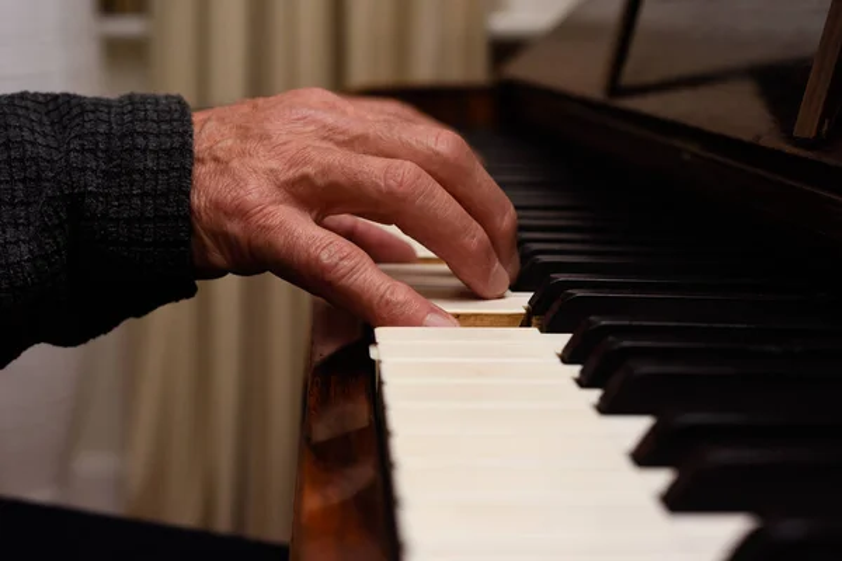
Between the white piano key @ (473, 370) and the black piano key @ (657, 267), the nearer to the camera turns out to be the white piano key.
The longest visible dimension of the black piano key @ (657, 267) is 9 centimetres.
